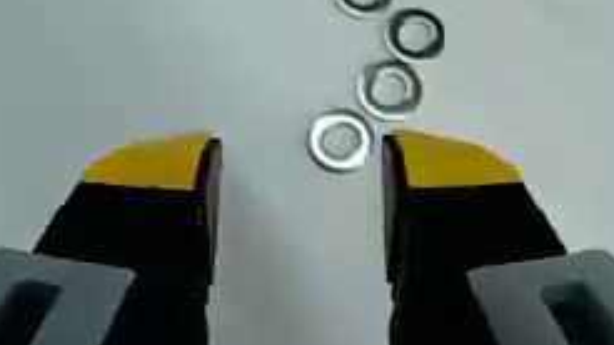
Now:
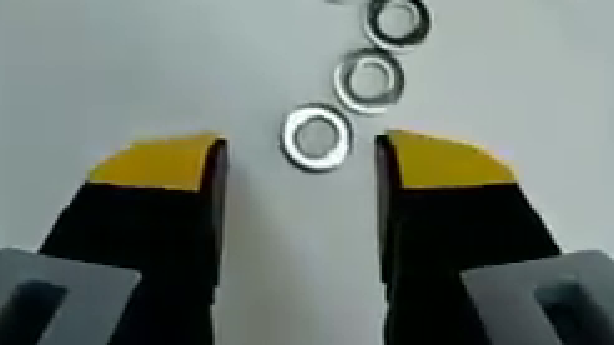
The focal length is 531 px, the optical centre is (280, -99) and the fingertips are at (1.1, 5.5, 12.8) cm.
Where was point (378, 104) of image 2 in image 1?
[398, 112]
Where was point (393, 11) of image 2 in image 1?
[412, 27]
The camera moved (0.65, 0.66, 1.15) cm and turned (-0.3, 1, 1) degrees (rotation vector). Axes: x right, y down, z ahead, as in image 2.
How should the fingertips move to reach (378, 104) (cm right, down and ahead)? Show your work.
Same point in image 1: (398, 112)
Lens distortion: too large to triangulate
Depth ≈ 13.5 cm
Right of the camera ≈ 2.7 cm
Down from the camera ≈ 5.5 cm
Offset = (right, down, depth) - fingertips = (2.7, 5.5, 13.5) - (1.1, 5.5, 12.8) = (1.6, 0.0, 0.7) cm
Between the fingers? maybe
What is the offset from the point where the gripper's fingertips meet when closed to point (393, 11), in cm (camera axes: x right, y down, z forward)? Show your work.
Same point in image 1: (412, 27)
Lens distortion: too large to triangulate
Depth ≈ 15.2 cm
Right of the camera = (x - centre x) × depth / focal length = (393 - 280) × 15.2 / 531 = 3.2 cm
Down from the camera = (y - centre y) × depth / focal length = (11 - (-99)) × 15.2 / 531 = 3.1 cm
Offset = (right, down, depth) - fingertips = (3.2, 3.1, 15.2) - (1.1, 5.5, 12.8) = (2.1, -2.4, 2.4) cm
Between the fingers? no
